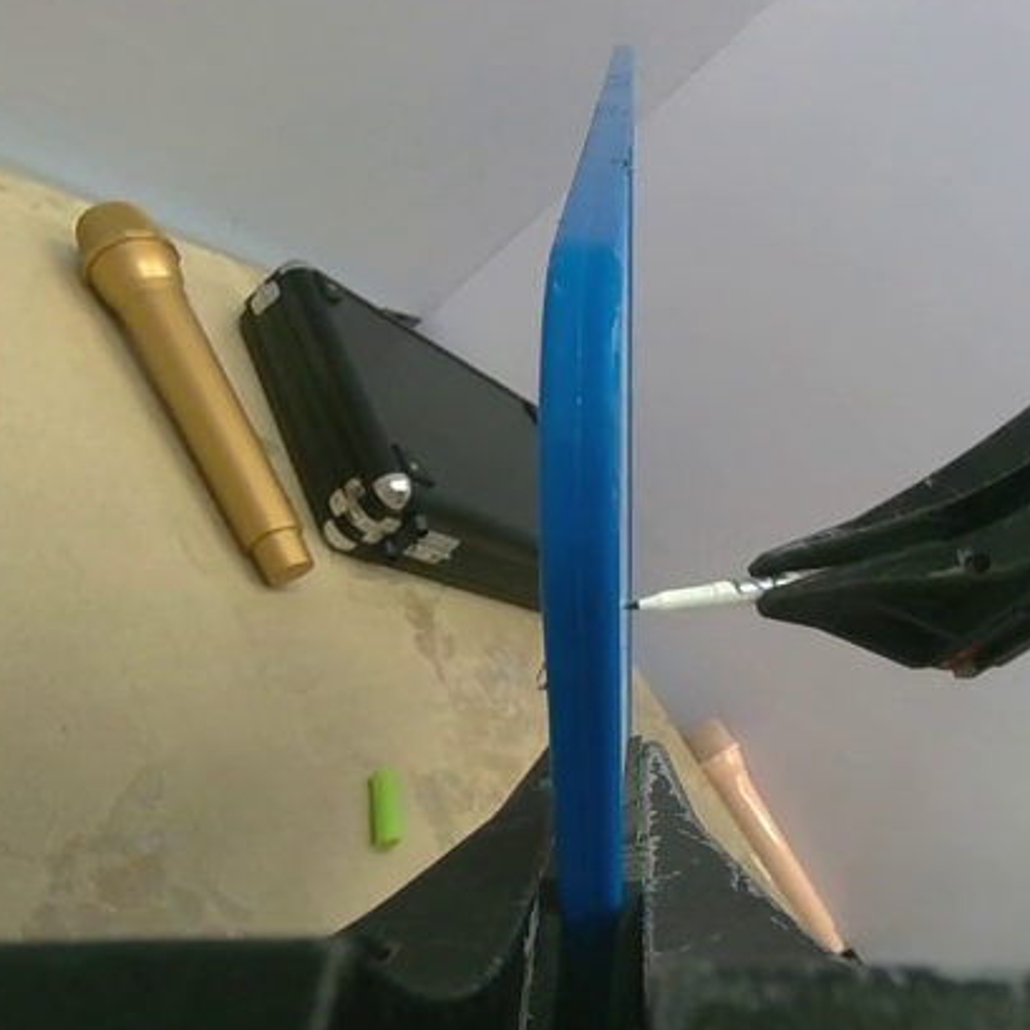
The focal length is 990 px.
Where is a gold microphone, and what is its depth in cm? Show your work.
Pixel: (127, 255)
Opposite edges: (96, 205), (309, 570)
Span in the image = sqrt((309 - 96)^2 + (570 - 205)^2) = 423 px
Physical span: about 23.3 cm
Distance = focal length * physical span / span in the image = 990 * 23.3 / 423 = 54.5 cm
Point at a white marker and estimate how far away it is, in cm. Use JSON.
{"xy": [741, 590], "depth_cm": 37.3}
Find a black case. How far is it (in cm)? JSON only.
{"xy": [373, 401], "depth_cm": 59.9}
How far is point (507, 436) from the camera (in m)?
0.764
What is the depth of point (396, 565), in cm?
62.3
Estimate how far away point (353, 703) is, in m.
0.512
